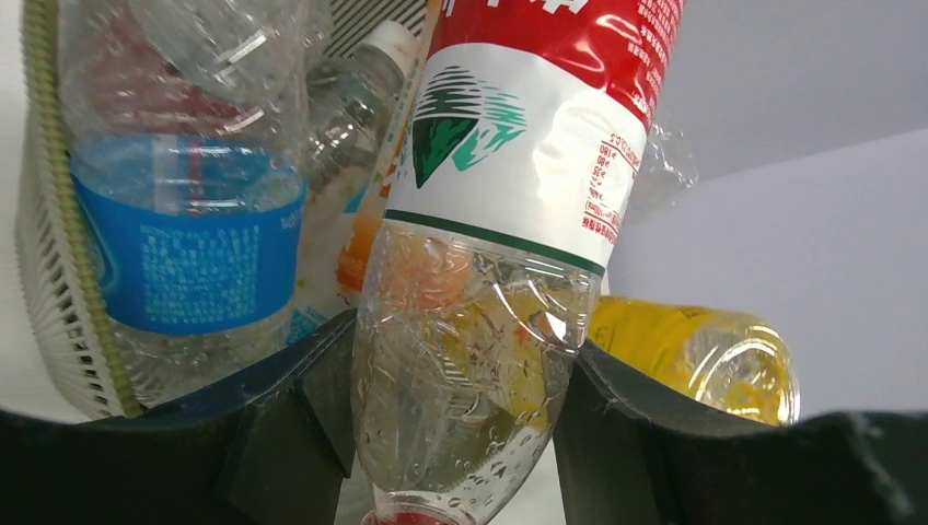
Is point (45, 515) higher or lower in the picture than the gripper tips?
lower

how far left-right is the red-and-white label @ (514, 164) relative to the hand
right by 0.5 in

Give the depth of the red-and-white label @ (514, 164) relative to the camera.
approximately 3.8 in

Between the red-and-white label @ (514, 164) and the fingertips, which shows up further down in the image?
the fingertips

